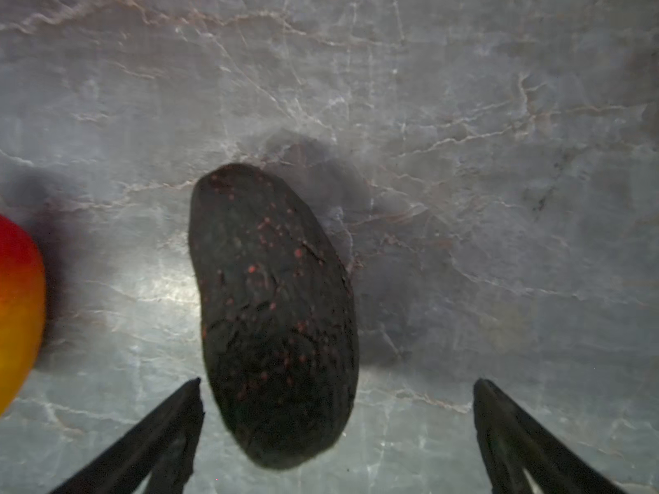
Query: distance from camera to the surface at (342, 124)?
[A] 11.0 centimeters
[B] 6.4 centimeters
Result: A
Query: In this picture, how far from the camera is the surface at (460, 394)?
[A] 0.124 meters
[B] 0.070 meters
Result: A
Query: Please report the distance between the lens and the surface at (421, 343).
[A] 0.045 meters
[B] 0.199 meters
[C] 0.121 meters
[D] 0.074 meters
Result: C
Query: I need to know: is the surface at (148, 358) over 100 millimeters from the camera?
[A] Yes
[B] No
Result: A
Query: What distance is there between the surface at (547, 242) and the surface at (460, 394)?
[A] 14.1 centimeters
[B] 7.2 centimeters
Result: B
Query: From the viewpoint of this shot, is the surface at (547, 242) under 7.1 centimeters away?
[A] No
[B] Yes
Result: A
